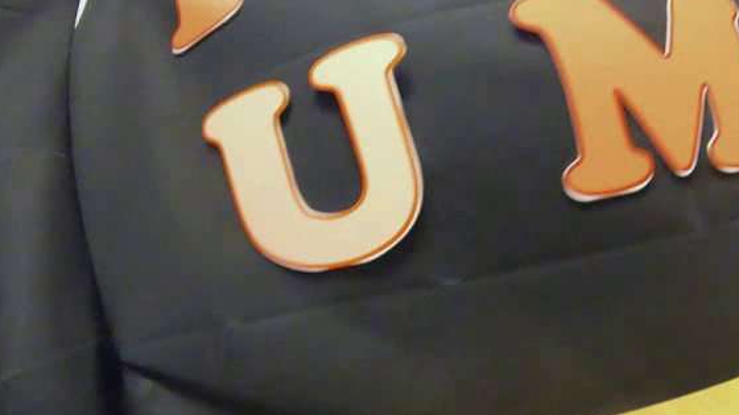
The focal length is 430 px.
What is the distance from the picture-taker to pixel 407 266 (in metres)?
0.581

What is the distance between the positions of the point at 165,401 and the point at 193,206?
422mm

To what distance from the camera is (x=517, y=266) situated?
546 mm

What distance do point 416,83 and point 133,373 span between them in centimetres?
77.0

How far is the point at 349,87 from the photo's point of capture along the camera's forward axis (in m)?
0.576

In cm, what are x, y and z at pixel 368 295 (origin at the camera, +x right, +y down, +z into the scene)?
(-0.1, 14.5, 59.9)

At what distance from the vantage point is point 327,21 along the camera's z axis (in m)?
0.593

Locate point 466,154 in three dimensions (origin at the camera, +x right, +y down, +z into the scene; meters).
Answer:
(0.126, -0.082, 0.546)

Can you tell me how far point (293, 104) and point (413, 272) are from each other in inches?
12.97

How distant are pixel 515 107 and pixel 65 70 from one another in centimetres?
93.8

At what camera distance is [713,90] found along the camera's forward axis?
443 millimetres

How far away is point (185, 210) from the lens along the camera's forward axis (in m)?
0.668

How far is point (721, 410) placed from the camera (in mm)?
412

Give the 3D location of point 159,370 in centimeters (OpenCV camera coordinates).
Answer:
(-41.7, 34.1, 68.9)

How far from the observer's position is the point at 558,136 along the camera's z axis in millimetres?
514

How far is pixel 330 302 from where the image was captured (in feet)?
2.017

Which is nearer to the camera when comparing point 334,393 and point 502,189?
point 502,189

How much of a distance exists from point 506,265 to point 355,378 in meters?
0.316

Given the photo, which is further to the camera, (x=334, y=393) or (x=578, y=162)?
(x=334, y=393)

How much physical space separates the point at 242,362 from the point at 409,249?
378mm

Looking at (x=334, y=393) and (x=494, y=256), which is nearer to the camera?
(x=494, y=256)
